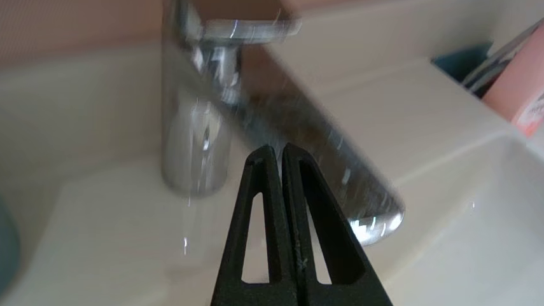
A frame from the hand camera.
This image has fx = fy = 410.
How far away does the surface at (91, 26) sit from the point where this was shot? 10.1 inches.
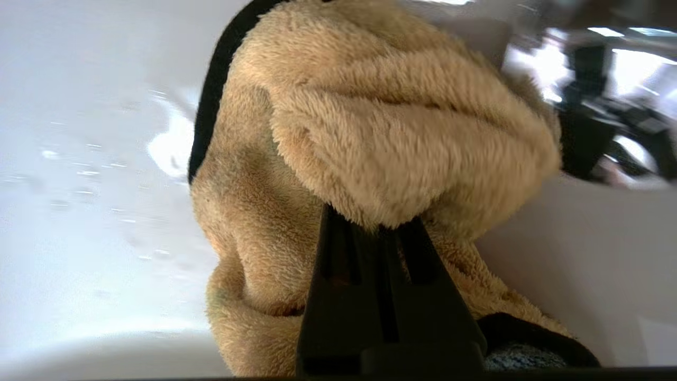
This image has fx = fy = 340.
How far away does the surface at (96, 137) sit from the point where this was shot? 6.6 inches.
